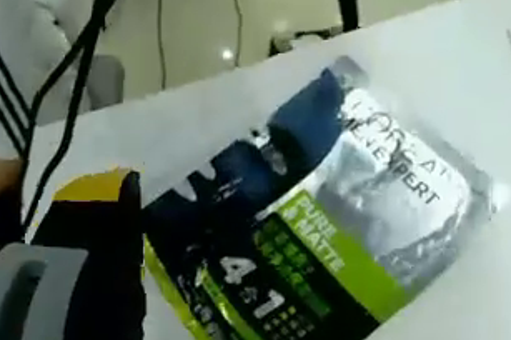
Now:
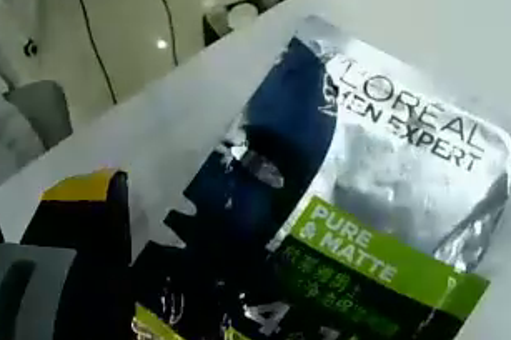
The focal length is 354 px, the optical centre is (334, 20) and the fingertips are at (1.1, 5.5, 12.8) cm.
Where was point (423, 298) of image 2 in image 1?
[355, 293]
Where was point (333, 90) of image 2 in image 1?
[343, 115]
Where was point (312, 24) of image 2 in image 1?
[342, 62]
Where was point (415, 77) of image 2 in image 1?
[410, 120]
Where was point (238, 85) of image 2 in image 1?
[273, 95]
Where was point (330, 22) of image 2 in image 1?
[358, 64]
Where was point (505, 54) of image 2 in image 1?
[490, 118]
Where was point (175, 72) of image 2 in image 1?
[222, 75]
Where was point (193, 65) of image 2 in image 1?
[238, 73]
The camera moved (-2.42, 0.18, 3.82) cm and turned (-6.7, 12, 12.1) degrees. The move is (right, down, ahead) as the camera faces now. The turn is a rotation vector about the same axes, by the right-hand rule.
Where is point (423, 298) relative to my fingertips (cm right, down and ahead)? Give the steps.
Match in image 1: (355, 293)
Lens distortion: significant, but it mostly cancels in the depth
Corrected for the turn = (355, 293) rotated by (6.7, -12, -12.1) degrees = (331, 229)
Parallax in x = 331 - 423 = -92 px
Pixels from centre = 331 - 334 = -3 px
Depth = (focal length · move right - pixels from centre · move ahead) / parallax = (354 · (-2.42) - (-3) · 3.82) / (-92) = (-856.68 - (-11.46)) / (-92) = -845.22 / (-92) = 9.2 cm
Right of the camera ≈ 3.1 cm
Down from the camera ≈ 9.7 cm
From the fingertips = (right, down, depth) - fingertips = (3.1, 9.7, 9.2) - (1.1, 5.5, 12.8) = (2.0, 4.2, -3.6) cm
Would the fingertips close on that exact spot? no
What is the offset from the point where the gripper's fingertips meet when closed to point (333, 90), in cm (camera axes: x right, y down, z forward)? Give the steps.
Match in image 1: (343, 115)
Lens distortion: small
Corrected for the turn = (343, 115) rotated by (6.7, -12, -12.1) degrees = (285, 77)
Parallax in x = 285 - 333 = -48 px
Pixels from centre = 285 - 334 = -49 px
Depth = (focal length · move right - pixels from centre · move ahead) / parallax = (354 · (-2.42) - (-49) · 3.82) / (-48) = (-856.68 - (-187.18)) / (-48) = -669.5 / (-48) = 13.9 cm
Right of the camera = (x - centre x) · depth / focal length = (333 - 334) · 13.9 / 354 = 0.0 cm
Down from the camera = (y - centre y) · depth / focal length = (90 - 20) · 13.9 / 354 = 2.7 cm
From the fingertips = (right, down, depth) - fingertips = (0.0, 2.7, 13.9) - (1.1, 5.5, 12.8) = (-1.1, -2.8, 1.1) cm
Would the fingertips close on that exact spot? no
